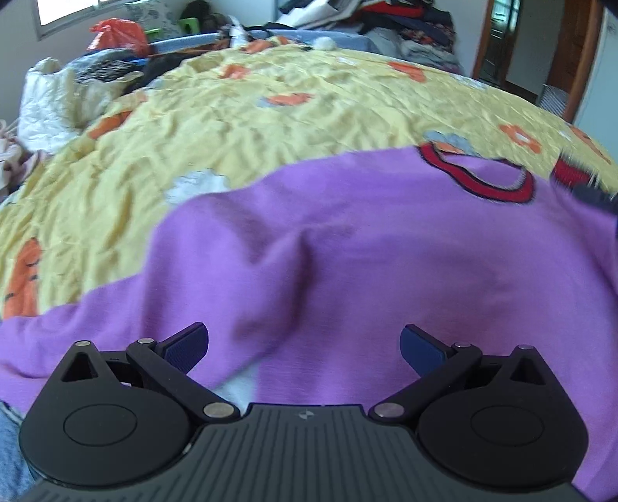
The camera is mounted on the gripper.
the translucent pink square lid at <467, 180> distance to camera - translucent pink square lid not visible
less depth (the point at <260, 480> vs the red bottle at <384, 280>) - can't see any red bottle
